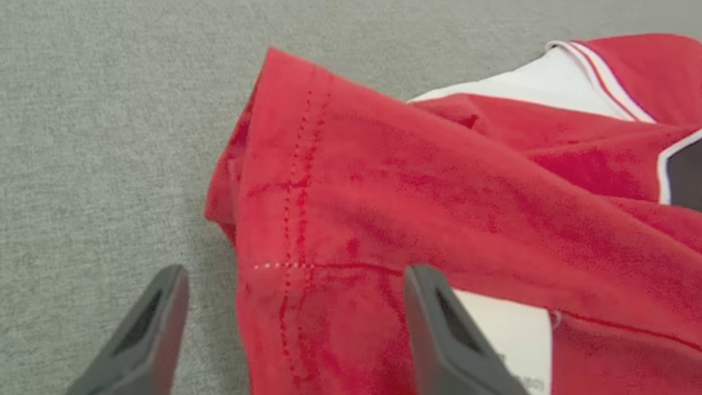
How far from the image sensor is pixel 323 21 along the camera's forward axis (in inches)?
11.21

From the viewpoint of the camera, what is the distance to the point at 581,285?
0.145 meters

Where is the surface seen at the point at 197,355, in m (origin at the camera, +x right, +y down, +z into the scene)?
(-0.042, 0.043, 0.143)

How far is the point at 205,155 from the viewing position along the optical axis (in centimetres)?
19.3

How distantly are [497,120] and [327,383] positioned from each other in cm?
12.5

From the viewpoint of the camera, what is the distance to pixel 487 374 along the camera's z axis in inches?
3.19

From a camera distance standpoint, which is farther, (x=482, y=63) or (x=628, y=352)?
(x=482, y=63)

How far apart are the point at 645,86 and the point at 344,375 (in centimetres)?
23.7

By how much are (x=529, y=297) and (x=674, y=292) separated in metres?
0.047

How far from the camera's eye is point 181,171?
0.606 feet

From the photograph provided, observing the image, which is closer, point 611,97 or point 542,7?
point 611,97

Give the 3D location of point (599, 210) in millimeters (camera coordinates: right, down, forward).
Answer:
(64, 4, 149)

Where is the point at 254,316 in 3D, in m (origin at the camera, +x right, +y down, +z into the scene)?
(-0.023, 0.028, 0.127)

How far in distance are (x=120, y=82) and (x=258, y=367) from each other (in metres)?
0.136

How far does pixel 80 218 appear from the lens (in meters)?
0.160

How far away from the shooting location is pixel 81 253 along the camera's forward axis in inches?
6.00

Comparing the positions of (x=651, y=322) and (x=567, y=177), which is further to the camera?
(x=567, y=177)

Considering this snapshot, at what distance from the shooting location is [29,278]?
0.143m

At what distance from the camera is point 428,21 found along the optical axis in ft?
1.042

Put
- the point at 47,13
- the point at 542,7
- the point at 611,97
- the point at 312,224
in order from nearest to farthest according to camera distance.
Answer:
the point at 312,224 < the point at 47,13 < the point at 611,97 < the point at 542,7

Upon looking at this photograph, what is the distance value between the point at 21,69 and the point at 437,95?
0.170m

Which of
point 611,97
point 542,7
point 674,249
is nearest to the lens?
point 674,249

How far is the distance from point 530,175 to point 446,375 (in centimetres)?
7.7
